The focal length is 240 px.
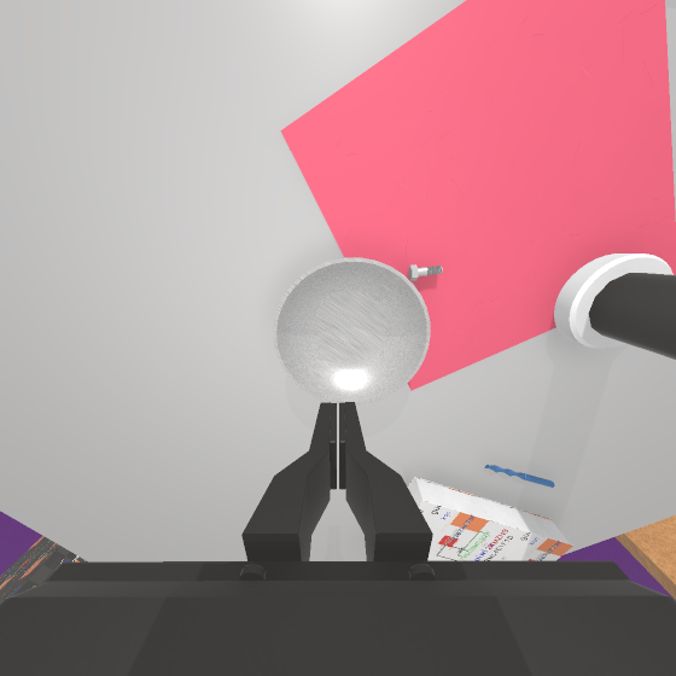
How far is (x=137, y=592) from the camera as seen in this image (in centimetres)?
4.4

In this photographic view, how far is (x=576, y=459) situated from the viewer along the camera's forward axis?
309 millimetres

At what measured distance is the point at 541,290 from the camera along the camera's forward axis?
23.3 cm

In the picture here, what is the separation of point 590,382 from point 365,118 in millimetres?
357

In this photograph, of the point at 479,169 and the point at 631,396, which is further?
the point at 631,396

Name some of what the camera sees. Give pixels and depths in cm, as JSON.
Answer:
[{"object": "bolt", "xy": [423, 272], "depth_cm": 21.8}, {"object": "bowl", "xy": [351, 331], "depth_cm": 24.4}, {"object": "book", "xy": [483, 528], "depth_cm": 30.6}]

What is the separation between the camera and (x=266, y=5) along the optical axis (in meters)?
0.167

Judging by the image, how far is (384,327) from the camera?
0.242 m

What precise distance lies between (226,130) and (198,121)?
0.022 m

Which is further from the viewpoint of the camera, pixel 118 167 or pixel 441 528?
pixel 441 528

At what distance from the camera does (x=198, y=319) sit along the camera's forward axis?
246 mm

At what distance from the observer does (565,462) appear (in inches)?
12.24

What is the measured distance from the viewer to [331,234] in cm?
21.8

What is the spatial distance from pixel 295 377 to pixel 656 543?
1.543 meters

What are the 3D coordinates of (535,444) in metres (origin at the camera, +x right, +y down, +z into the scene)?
(0.250, 0.136, 0.301)

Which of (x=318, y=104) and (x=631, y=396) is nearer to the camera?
(x=318, y=104)

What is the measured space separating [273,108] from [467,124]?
0.154 metres

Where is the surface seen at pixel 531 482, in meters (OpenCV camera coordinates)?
(0.264, 0.197, 0.323)
